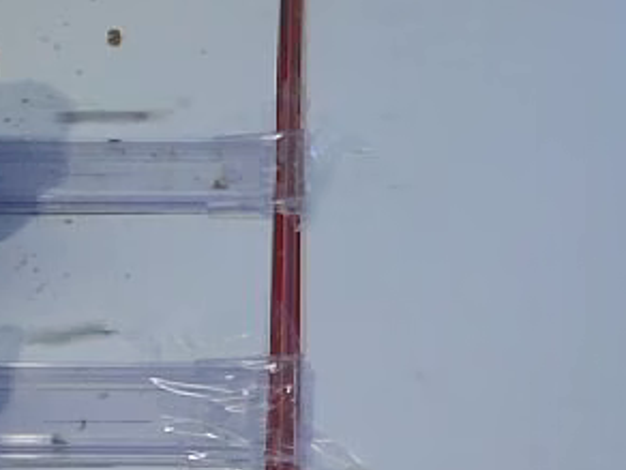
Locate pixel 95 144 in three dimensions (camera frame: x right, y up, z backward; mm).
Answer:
(-88, 36, -420)

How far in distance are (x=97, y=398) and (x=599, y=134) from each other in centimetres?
22.2

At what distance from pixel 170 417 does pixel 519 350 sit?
0.119 m

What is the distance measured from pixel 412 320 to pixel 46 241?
0.456ft

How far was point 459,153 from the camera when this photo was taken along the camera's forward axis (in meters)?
0.417

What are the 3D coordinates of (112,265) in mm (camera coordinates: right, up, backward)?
(-73, -11, -379)

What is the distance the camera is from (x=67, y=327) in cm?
35.9

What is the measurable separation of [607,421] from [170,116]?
8.23 inches

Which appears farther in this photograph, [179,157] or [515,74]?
[515,74]

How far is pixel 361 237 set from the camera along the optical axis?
0.388 meters

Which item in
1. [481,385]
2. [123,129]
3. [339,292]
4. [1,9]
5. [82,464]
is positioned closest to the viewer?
[82,464]

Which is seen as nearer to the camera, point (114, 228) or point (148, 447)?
point (148, 447)

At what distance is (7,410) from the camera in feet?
1.104

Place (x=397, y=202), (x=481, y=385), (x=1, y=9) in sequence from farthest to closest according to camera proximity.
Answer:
(x=1, y=9), (x=397, y=202), (x=481, y=385)

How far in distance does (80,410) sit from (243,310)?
6.7cm

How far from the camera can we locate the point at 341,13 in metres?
0.476

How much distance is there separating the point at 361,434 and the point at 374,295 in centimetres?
5.7

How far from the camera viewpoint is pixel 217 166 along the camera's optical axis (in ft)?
1.352

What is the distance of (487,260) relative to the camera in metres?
0.381

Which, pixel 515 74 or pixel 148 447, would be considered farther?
pixel 515 74

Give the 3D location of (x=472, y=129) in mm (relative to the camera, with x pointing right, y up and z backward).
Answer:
(63, 42, -426)

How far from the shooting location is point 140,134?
0.424m

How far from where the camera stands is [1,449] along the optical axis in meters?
0.327
